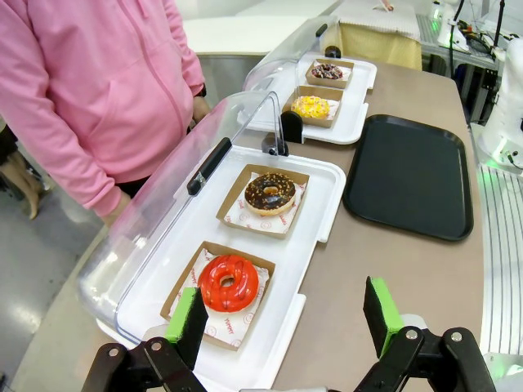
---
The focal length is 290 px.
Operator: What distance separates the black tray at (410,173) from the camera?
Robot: ~0.571 metres.
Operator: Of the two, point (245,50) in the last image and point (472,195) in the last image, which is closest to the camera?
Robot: Point (472,195) in the last image.
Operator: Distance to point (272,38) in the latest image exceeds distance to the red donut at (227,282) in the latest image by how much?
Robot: ~0.517 metres.
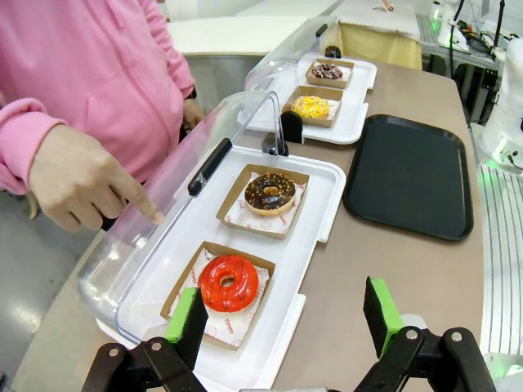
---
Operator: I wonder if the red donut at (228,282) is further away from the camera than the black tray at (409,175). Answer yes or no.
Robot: No.
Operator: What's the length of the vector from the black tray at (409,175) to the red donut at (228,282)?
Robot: ~0.423 metres.
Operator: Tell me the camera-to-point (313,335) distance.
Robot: ~0.396 metres.
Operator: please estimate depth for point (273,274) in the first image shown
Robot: ~0.460 metres.
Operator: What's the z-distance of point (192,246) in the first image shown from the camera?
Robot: ~0.510 metres.
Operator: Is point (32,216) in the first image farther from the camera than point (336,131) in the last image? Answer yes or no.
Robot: Yes.
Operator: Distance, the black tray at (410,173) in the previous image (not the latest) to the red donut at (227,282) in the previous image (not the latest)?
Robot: ~0.431 metres.
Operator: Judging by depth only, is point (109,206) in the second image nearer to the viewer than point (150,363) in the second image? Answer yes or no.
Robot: No.
